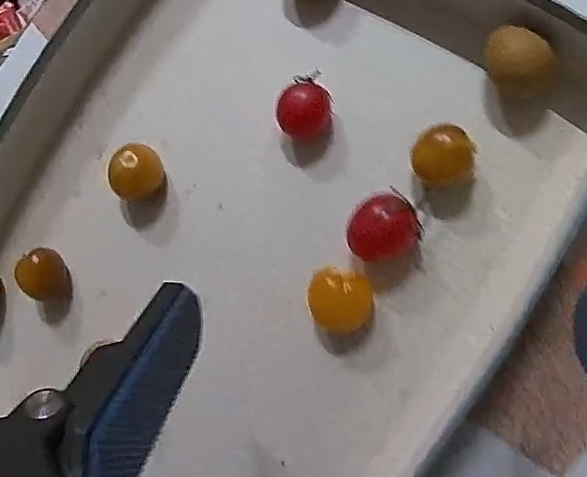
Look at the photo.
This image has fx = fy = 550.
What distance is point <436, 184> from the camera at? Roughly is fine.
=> 19 centimeters.
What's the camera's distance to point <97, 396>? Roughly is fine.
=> 9 centimeters.
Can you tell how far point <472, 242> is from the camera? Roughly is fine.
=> 18 centimeters.
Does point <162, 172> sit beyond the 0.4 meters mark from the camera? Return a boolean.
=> False
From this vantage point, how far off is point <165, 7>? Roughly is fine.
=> 23 centimeters.
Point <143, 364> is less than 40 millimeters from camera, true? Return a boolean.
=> False
